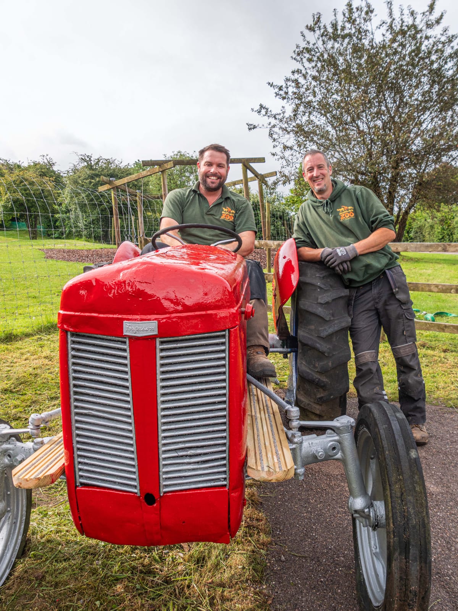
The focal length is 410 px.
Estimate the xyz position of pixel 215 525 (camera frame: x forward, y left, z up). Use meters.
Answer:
(1.40, 0.05, -0.76)

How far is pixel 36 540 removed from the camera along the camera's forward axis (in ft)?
6.72

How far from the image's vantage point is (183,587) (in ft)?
5.72

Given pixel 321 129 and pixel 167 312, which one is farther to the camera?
pixel 321 129

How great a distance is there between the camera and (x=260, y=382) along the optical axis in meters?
2.41

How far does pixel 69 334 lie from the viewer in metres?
1.37

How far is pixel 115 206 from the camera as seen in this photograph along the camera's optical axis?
8047 mm

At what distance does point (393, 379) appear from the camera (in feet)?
13.4

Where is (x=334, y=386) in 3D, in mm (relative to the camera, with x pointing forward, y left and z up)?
(2342, -604, -464)

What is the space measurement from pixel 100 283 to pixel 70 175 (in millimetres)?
40011

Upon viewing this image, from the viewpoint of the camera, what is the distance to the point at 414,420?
2.78 metres

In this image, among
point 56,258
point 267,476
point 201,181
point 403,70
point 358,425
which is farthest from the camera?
point 56,258

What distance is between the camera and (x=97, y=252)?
58.9 ft

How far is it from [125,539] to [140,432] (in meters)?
0.40

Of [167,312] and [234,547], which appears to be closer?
[167,312]

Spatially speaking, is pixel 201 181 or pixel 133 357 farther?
pixel 201 181

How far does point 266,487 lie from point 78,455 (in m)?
1.47

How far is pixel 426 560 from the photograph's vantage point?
1357 millimetres

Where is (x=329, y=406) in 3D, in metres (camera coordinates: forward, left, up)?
(2.42, -0.60, -0.60)

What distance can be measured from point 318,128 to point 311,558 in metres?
12.3

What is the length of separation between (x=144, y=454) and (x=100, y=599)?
85 cm

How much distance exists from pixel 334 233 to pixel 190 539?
2.15 meters

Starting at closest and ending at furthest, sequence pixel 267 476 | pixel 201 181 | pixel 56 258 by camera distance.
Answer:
pixel 267 476 → pixel 201 181 → pixel 56 258
